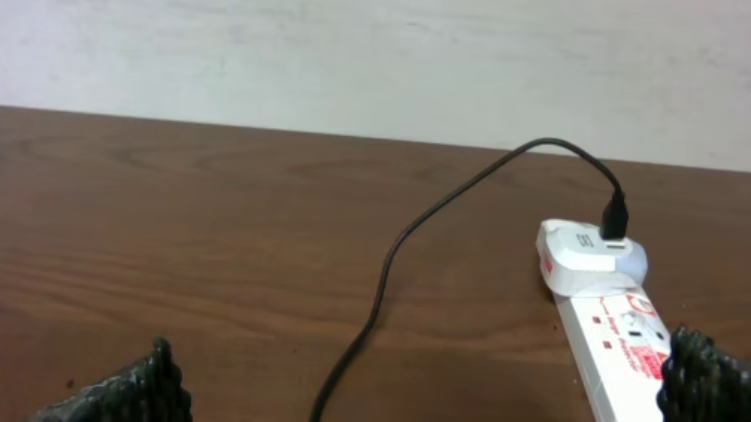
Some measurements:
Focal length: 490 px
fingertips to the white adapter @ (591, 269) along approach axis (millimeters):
209
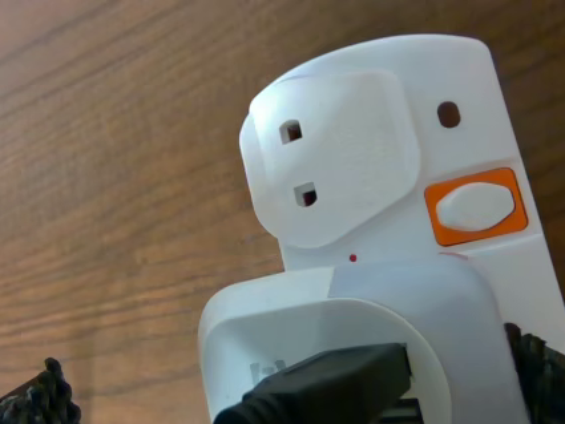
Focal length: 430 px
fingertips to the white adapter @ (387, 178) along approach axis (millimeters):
32
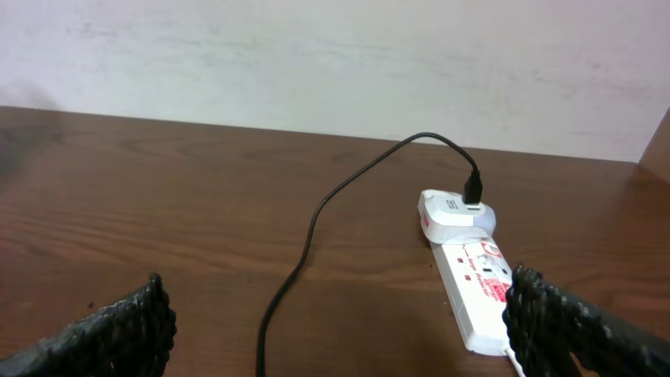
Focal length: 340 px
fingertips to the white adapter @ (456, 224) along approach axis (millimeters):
209
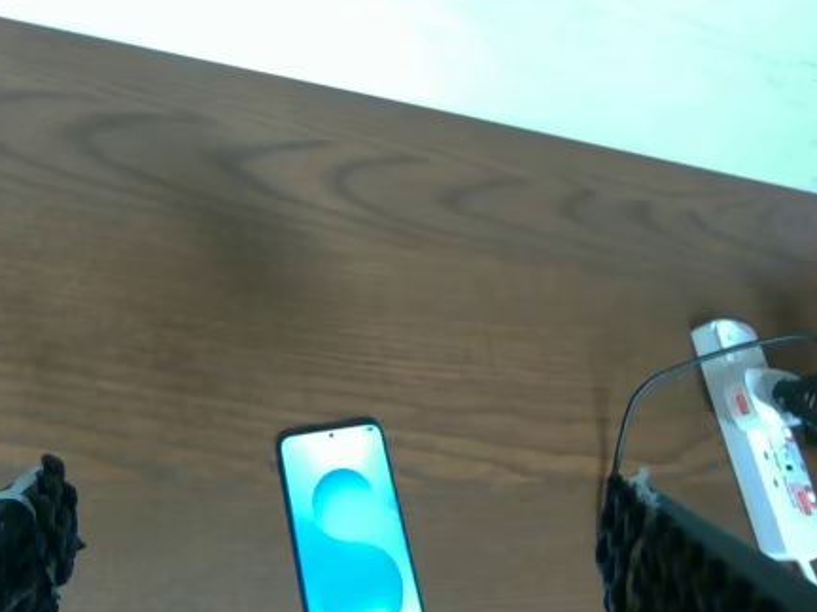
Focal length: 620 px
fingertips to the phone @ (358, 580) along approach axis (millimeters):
196
